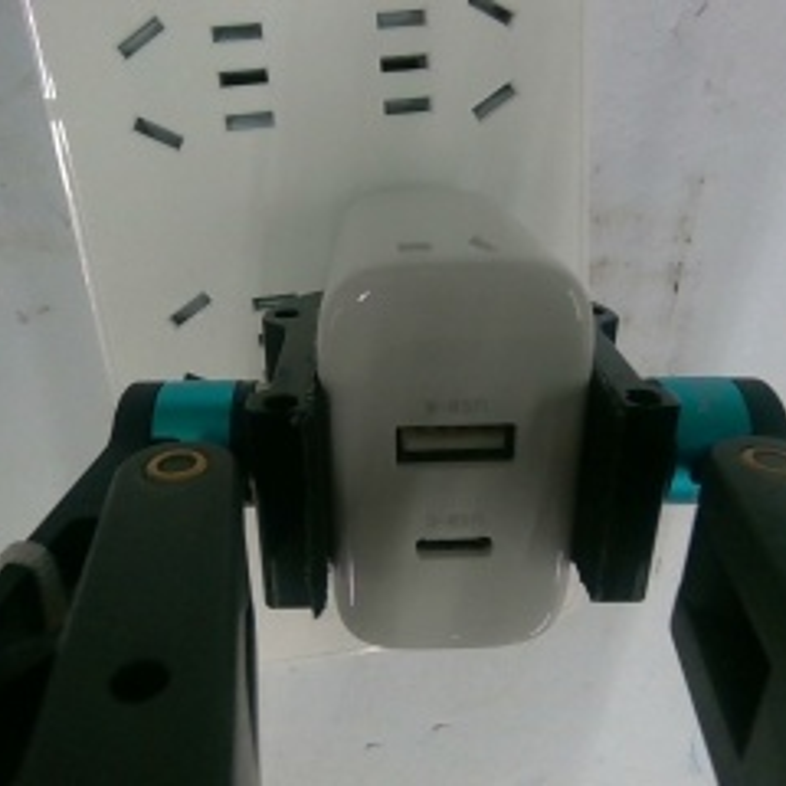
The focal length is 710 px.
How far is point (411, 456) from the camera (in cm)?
7.4
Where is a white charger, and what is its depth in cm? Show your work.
Pixel: (456, 316)
Edges: (332, 417), (581, 417)
Apparent size = 581 - 332 = 249 px
Actual size ≈ 2.6 cm
Depth = focal length * actual size / apparent size = 710 * 2.6 / 249 = 7.4 cm
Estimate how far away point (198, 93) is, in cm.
11.0
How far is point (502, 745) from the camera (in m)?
0.203
